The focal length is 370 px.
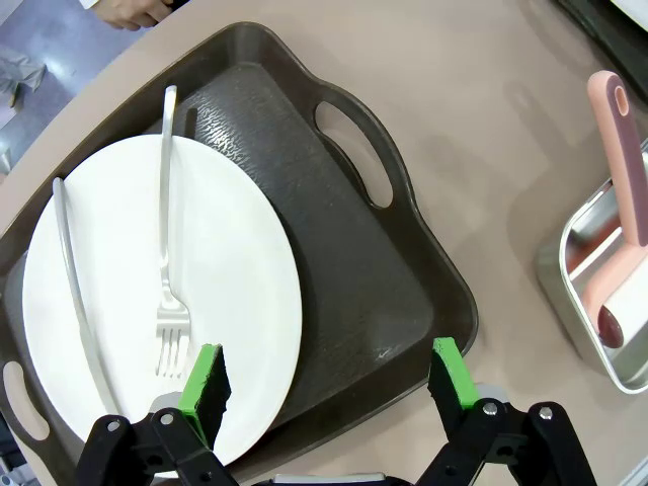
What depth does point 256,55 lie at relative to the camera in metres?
0.256

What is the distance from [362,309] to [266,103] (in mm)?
163

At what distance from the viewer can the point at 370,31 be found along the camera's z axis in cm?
25.9

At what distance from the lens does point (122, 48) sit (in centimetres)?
126.0

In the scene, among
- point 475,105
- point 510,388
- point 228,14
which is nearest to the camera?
point 510,388

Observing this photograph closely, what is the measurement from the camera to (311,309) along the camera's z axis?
0.781ft

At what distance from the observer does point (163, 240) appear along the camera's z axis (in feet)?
0.779

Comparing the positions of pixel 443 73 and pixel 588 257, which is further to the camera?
pixel 443 73

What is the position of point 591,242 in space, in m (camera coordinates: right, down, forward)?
(0.199, -0.004, 0.222)

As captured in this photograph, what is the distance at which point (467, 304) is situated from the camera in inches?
8.07

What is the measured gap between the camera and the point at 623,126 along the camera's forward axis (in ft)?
0.467

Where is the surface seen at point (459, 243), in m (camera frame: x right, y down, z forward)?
(0.091, -0.003, 0.235)

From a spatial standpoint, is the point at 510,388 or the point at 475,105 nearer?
the point at 510,388

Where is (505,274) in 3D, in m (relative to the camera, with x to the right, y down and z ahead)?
(0.124, 0.018, 0.229)

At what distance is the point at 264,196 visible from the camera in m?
0.251

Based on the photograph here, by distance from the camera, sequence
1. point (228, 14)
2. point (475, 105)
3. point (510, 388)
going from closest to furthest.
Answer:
1. point (510, 388)
2. point (475, 105)
3. point (228, 14)

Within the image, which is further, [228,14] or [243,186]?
[228,14]

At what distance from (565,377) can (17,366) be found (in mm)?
495

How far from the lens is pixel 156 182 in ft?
0.809

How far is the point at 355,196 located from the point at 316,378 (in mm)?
123

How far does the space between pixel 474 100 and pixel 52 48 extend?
6.976 ft

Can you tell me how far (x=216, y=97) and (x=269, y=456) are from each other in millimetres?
265

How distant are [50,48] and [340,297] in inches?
84.55
